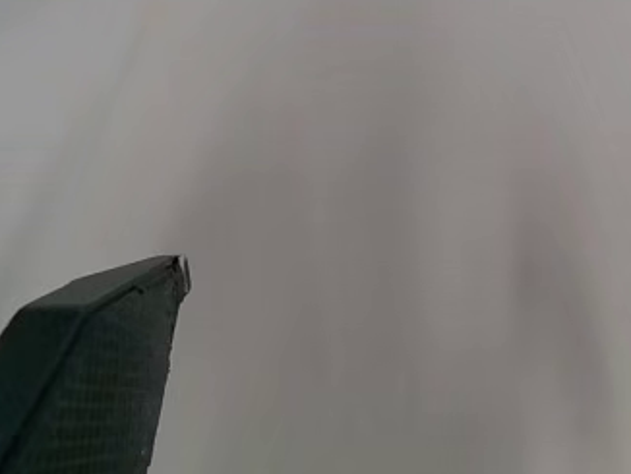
For this image, is the camera closer to pixel (417, 49) or not, when compared with pixel (428, 364)? Reply YES or NO.
NO.
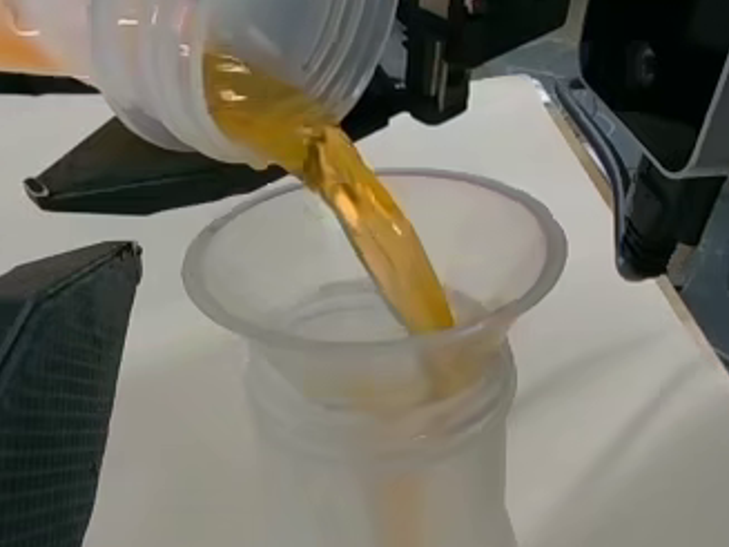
For this image, is the camera closer to pixel (344, 97) or not, when compared with pixel (661, 396)? Reply YES or NO.
YES.
